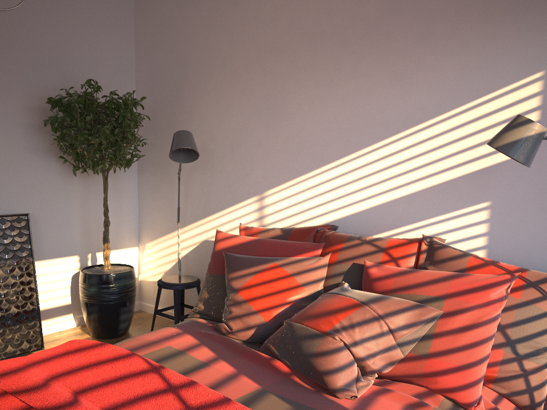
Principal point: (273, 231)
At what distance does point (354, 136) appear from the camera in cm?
295

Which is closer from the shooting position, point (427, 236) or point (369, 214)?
point (427, 236)

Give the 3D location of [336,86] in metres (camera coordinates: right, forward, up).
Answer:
(0.40, 2.99, 0.92)

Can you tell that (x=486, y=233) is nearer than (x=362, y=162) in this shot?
Yes

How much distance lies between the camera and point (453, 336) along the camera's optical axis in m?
1.93

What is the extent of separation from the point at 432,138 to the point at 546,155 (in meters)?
0.58

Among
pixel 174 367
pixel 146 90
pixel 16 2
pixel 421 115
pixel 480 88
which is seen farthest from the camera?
pixel 146 90

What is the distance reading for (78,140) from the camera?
10.9ft

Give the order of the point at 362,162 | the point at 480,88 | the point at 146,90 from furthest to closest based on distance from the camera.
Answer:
the point at 146,90
the point at 362,162
the point at 480,88

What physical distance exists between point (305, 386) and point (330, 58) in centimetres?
205

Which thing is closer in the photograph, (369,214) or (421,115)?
(421,115)

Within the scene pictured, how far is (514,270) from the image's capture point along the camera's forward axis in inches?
88.2

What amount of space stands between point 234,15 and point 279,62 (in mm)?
571

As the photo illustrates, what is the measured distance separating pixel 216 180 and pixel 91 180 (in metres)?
1.13

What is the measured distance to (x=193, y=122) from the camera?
3847 millimetres

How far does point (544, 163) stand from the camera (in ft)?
7.61

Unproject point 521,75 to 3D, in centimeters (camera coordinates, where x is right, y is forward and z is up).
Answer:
(123, 234, 77)

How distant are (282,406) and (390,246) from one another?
1193 mm

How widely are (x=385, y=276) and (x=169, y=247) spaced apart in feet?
7.81

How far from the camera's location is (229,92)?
11.7ft

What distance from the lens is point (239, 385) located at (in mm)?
1858

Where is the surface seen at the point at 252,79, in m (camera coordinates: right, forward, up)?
(-0.15, 3.42, 1.10)

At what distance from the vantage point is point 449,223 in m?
2.63
